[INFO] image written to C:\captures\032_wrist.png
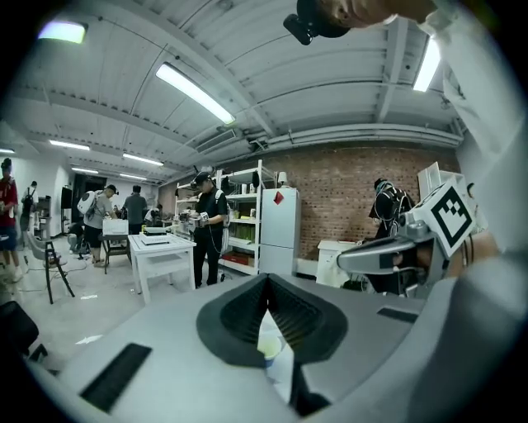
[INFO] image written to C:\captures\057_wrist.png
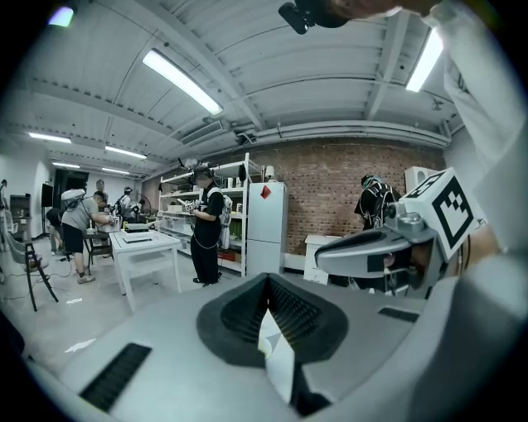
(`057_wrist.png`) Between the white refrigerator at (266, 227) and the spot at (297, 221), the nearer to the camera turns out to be the white refrigerator at (266, 227).
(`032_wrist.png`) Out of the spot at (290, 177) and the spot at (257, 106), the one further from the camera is the spot at (290, 177).
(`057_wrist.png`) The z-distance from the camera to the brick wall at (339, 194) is 1.88 m.
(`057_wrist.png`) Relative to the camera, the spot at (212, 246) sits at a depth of 1.45 m.
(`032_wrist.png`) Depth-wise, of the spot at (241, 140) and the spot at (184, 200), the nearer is the spot at (241, 140).
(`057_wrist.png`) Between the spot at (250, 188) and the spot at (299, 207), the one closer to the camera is the spot at (250, 188).
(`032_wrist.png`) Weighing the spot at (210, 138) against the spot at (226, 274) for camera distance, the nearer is the spot at (226, 274).
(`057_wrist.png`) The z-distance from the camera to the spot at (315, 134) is 1.85 m.
